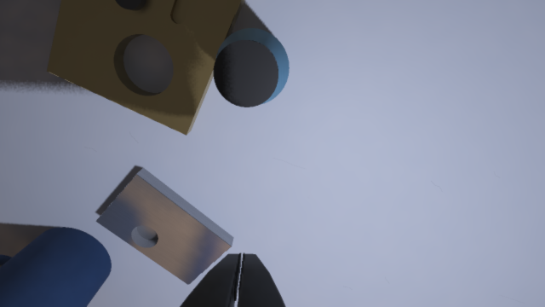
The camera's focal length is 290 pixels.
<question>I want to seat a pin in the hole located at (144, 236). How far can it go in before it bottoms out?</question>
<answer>0.012 m</answer>
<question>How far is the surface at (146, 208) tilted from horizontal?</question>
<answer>0 degrees</answer>
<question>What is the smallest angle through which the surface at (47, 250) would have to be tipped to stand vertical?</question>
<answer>0 degrees</answer>
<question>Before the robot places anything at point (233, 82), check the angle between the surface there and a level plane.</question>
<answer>0 degrees</answer>
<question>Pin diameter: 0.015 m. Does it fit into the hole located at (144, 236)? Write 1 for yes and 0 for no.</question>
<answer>1</answer>
